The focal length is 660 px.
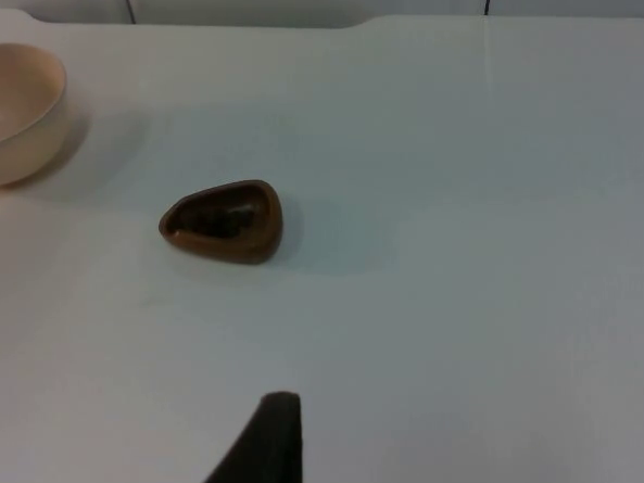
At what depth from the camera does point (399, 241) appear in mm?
519

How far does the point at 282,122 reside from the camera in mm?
625

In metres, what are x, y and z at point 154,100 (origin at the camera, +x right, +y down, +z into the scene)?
(-0.163, -0.138, 0.654)

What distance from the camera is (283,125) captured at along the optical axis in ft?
2.037

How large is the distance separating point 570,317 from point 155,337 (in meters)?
0.291

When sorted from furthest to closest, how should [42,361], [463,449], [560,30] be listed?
[560,30] > [42,361] > [463,449]

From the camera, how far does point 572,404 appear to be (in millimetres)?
418

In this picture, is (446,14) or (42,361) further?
(446,14)

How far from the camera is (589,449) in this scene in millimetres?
398

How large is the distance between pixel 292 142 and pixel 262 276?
0.157m

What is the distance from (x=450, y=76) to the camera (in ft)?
2.172

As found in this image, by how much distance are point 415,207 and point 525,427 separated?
0.660ft

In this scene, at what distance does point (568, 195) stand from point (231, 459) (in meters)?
0.506

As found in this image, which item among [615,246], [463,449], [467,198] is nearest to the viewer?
[463,449]

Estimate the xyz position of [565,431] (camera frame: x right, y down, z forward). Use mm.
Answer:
(150, 117, 406)

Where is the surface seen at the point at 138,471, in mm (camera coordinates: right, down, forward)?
(-111, 140, 402)

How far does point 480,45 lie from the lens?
0.698 m

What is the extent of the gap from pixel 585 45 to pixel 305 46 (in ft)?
0.948

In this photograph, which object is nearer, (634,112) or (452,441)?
(452,441)

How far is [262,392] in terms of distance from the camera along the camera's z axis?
1.426 feet

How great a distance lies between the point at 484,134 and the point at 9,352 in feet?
1.398

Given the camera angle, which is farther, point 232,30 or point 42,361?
point 232,30

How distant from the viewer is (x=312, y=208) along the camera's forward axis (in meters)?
0.546
